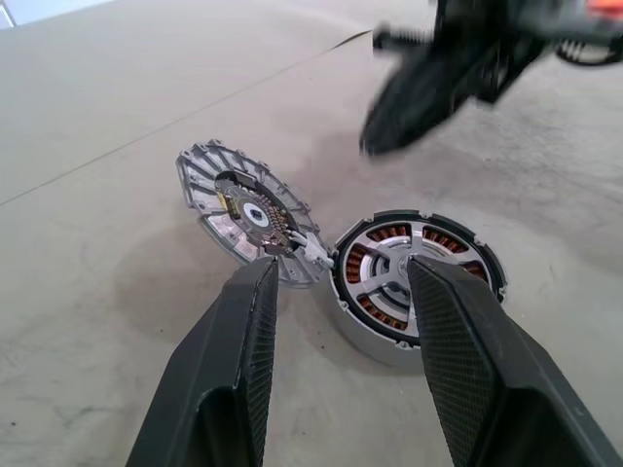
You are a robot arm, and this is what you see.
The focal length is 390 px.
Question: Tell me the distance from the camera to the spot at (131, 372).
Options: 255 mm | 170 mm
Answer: 170 mm

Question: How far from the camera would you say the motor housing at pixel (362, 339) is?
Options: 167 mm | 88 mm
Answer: 167 mm

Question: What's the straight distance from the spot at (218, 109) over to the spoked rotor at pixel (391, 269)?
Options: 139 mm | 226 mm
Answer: 226 mm

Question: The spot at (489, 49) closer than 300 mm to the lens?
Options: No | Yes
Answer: Yes

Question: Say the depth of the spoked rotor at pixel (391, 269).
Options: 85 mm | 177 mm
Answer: 177 mm

